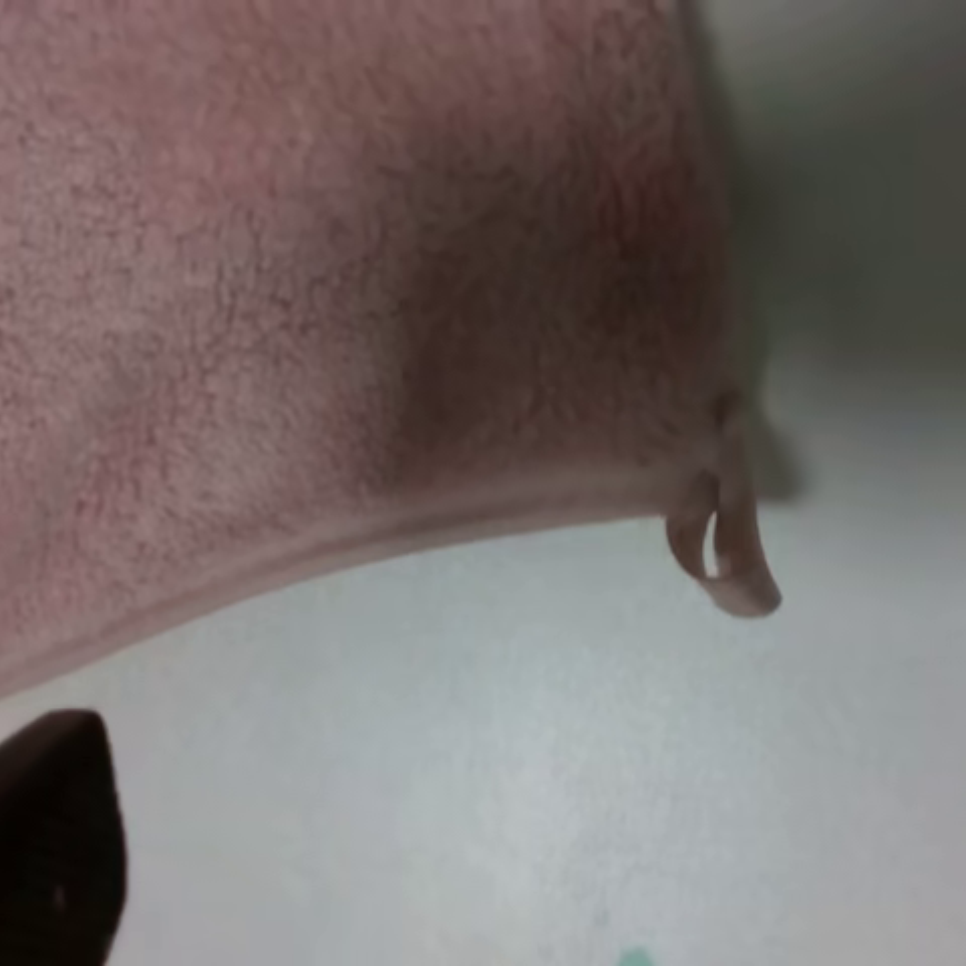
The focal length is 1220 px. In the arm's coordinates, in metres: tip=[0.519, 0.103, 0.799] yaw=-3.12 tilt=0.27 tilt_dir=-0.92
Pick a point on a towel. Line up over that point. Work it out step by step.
Towel: at (282, 290)
Spot straight below the gripper: (630, 606)
Error right in the image ≈ -0.050 m
Error up in the image ≈ 0.048 m
Image right, in the arm's axes = (cos(yaw), sin(yaw)) = (cos(-3.12), sin(-3.12)) = (-1.000, -0.022)
Image up, in the arm's axes = (-sin(yaw), cos(yaw)) = (0.022, -1.000)
Move = error right * image right + error up * image up = -0.050 * (-1.000, -0.022) + 0.048 * (0.022, -1.000) = (0.051, -0.047) m
Target = tip + move = (0.519, 0.103) + (0.051, -0.047) = (0.570, 0.056) m
Distance to move = sqrt(0.051^2 + (-0.047)^2) = 0.069 m
Lined up to begin with (within 0.02 m)? 0.069 >= 0.02, so no
